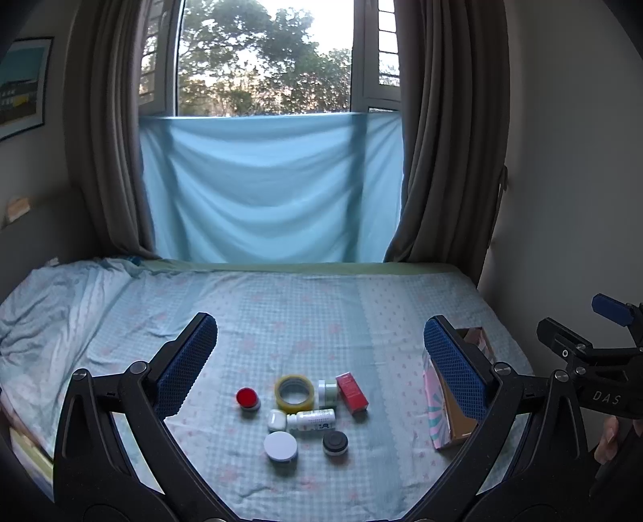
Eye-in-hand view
Query: Which lies at a shorter distance from the camera: pixel (330, 229) or the black-lidded jar at (334, 442)?
Result: Of pixel (330, 229) and the black-lidded jar at (334, 442), the lower depth value goes to the black-lidded jar at (334, 442).
Query: Tell me how far into the scene the white-lidded jar at (280, 447) sits, measured from the camera. Roughly is fine.
Result: The distance from the camera to the white-lidded jar at (280, 447) is 15 in.
Query: which of the blue cloth at (265, 185) and the red-lidded jar at (248, 398) does the camera see from farther away
Result: Comparing how far the blue cloth at (265, 185) and the red-lidded jar at (248, 398) are from the camera, the farther is the blue cloth.
Query: What is the distance between the red-lidded jar at (248, 398) and the blue cloth at (265, 185), measured point to point? Roughly is fine.
Result: distance from the red-lidded jar at (248, 398) to the blue cloth at (265, 185) is roughly 35 in
